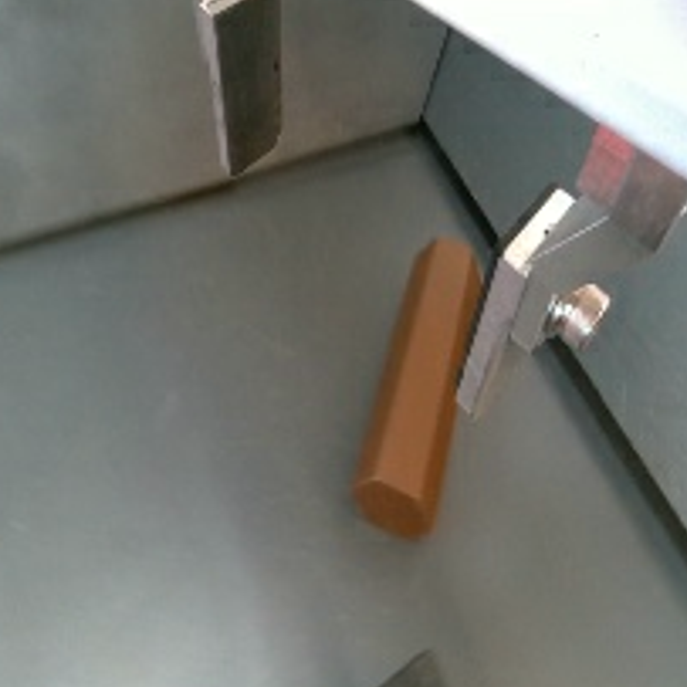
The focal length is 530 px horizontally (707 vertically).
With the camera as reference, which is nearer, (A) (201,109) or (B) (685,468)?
(B) (685,468)

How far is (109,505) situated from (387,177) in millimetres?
197

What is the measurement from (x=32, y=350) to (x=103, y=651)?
111 millimetres

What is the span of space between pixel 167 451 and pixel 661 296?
214 millimetres

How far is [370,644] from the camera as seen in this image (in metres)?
0.19

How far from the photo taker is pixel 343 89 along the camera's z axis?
30.0 centimetres

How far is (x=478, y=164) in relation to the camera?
0.29 meters

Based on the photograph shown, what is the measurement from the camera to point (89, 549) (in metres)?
0.20

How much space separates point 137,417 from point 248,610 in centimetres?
7.9

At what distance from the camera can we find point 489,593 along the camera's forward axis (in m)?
0.20

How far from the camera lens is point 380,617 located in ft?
0.64

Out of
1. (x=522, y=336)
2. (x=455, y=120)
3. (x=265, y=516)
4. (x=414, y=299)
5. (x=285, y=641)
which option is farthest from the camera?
(x=455, y=120)

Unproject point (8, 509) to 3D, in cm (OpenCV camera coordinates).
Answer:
(-13.1, 4.9, 19.9)

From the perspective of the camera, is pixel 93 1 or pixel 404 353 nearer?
pixel 404 353

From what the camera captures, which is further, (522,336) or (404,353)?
(404,353)

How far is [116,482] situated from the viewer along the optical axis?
8.20 inches

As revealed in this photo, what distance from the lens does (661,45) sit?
6.3 cm

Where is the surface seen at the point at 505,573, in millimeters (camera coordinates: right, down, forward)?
(63, 67, 207)

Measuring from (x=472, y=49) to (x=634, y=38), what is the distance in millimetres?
265

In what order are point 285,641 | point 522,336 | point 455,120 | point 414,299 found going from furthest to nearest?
point 455,120
point 414,299
point 285,641
point 522,336

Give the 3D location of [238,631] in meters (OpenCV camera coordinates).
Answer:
(-0.038, 0.078, 0.187)

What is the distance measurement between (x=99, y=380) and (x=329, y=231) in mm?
128

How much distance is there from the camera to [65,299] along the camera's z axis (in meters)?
0.25
